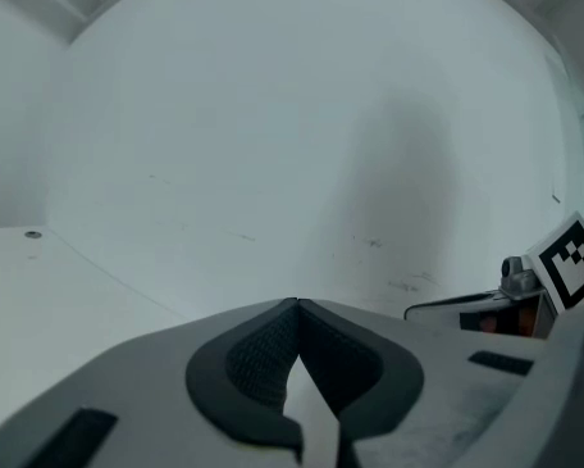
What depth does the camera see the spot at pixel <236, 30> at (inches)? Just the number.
13.8

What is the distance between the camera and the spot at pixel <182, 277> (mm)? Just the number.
445

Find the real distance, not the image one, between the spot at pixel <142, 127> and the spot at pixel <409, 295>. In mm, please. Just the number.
814

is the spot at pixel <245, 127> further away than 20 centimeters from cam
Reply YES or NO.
YES

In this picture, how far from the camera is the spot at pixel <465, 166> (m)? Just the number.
0.372

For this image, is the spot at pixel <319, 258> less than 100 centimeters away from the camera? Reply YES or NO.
YES

